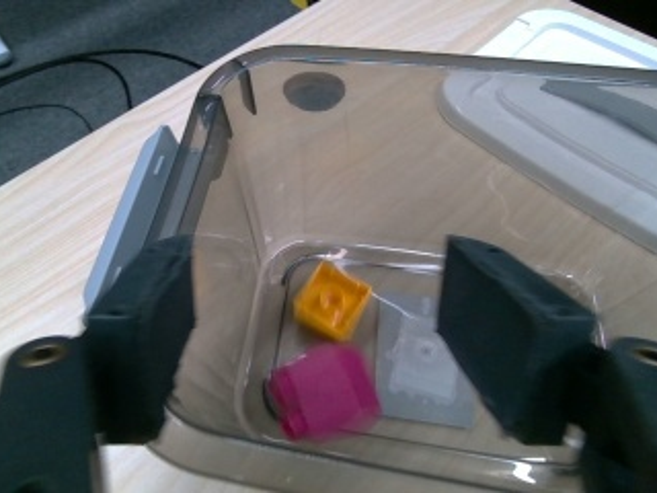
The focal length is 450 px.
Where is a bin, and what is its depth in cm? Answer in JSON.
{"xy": [214, 124], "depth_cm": 17.7}
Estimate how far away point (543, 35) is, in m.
0.369
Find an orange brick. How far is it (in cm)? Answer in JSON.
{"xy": [331, 300], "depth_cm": 24.1}
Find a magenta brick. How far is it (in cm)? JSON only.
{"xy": [325, 393], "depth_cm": 21.1}
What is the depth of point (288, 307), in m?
0.266
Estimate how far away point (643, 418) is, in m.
0.054
